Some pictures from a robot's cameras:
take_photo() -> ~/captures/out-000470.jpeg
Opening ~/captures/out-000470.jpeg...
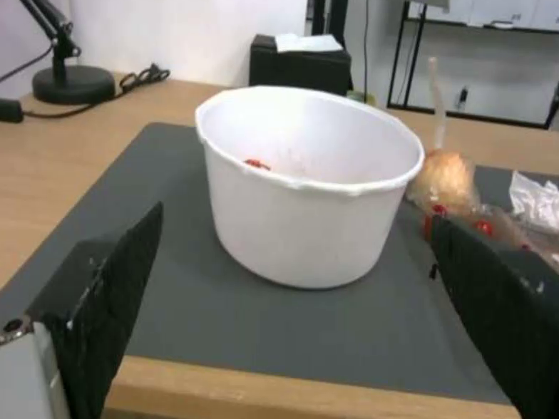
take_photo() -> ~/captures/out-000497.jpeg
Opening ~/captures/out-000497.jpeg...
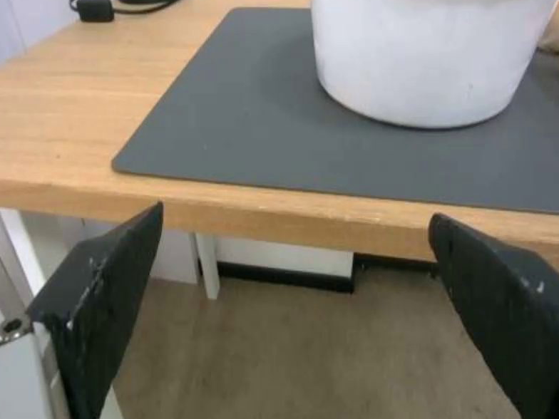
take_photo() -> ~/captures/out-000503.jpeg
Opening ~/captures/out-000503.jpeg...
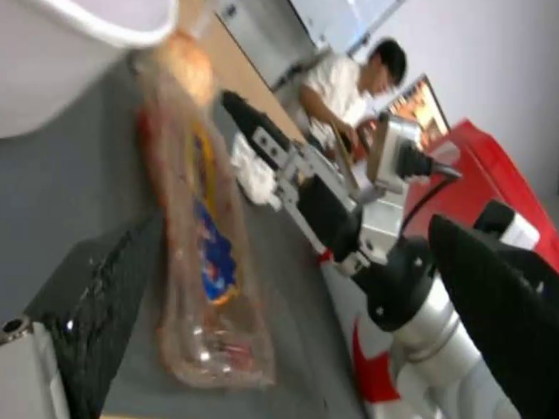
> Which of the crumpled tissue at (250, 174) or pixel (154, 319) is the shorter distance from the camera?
Pixel (154, 319), I think.
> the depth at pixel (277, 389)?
308 mm or so.
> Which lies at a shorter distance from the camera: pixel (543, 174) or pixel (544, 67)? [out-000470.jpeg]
That's pixel (543, 174).
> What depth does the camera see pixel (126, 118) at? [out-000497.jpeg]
It's roughly 347 mm from the lens.
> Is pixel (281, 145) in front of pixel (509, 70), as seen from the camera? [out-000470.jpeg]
Yes.
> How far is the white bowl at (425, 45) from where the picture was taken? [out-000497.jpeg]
The white bowl at (425, 45) sits about 265 mm away.
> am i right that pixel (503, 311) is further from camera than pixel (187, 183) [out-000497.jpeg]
No.
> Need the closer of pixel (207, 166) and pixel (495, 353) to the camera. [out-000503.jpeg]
I'd say pixel (495, 353).
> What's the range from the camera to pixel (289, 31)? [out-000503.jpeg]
3293 mm or so.
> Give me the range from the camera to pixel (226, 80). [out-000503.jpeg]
Roughly 615 mm.
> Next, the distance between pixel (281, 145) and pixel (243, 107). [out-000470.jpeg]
Somewhere around 67 mm.
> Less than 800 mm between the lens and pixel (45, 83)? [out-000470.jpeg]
Yes.
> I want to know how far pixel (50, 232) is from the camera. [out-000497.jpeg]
Close to 409 mm.
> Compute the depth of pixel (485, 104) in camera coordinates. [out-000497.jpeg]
I'd estimate 293 mm.
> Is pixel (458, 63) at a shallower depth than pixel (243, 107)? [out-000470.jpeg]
No.
